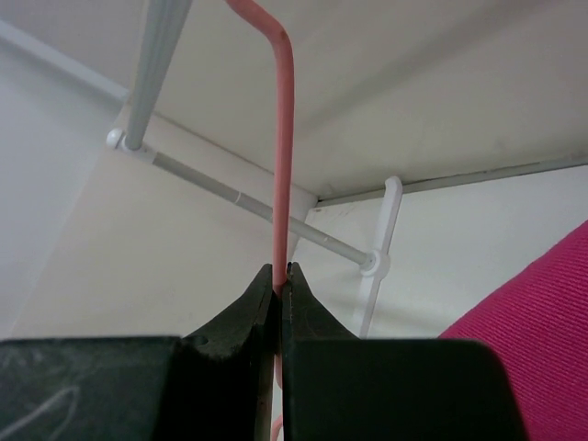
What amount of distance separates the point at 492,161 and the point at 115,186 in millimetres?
782

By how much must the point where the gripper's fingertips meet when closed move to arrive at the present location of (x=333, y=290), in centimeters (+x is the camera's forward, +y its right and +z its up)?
(65.3, 8.7, -13.0)

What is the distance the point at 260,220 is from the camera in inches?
39.53

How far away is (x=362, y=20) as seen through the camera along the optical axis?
0.402 m

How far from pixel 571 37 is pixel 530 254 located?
0.842 ft

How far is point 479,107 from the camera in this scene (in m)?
0.461

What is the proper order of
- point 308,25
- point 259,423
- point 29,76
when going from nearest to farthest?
point 259,423 → point 308,25 → point 29,76

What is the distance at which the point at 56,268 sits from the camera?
790 mm

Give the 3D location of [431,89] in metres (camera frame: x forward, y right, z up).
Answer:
(0.465, 0.175, 0.172)

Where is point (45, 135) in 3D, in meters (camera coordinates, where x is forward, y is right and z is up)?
(0.811, -0.566, 0.198)

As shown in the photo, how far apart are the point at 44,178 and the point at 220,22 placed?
582 millimetres

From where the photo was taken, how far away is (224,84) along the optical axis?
2.130ft

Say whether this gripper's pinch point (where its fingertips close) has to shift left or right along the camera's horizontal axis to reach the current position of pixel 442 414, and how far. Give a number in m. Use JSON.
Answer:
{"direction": "right", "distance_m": 0.017}

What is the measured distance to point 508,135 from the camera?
0.490m

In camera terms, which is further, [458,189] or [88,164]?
[88,164]

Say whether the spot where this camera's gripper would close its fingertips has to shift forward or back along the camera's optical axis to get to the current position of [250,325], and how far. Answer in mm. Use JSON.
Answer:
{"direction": "back", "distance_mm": 67}

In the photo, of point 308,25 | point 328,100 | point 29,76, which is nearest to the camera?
point 308,25

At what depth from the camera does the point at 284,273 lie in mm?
121

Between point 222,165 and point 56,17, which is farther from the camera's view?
point 222,165

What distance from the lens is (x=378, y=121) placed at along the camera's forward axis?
0.577 meters

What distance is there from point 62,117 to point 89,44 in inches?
8.32

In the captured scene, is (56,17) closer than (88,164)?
Yes

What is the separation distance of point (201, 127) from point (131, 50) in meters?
0.241

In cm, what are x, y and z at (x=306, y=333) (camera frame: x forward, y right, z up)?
(7.7, 0.2, -2.3)

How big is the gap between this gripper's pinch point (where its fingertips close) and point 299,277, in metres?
0.027

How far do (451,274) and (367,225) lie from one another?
0.262 metres

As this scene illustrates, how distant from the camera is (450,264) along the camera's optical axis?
567 mm
